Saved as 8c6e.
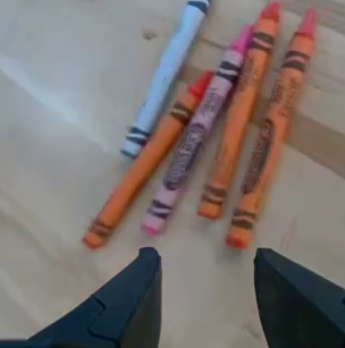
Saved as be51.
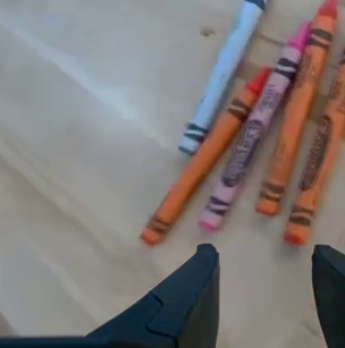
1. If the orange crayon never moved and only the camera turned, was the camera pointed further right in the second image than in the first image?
no
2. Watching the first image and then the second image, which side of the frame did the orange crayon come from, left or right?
left
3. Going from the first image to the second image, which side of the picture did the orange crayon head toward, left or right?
right
